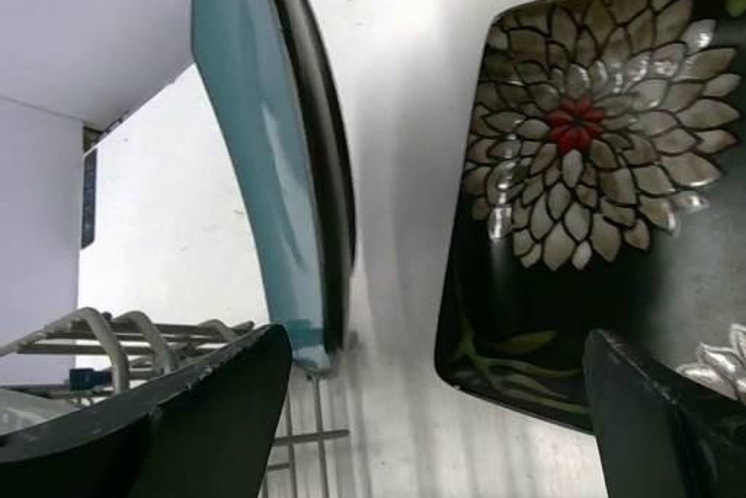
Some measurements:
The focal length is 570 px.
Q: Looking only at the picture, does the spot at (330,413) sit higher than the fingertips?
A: No.
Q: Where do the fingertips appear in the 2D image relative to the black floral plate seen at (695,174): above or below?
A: The fingertips appear below the black floral plate seen at (695,174) in the 2D image.
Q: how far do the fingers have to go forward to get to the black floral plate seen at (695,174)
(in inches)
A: 4.1 in or so.
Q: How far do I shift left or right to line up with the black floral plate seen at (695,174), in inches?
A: 4.2 in to the right, approximately.
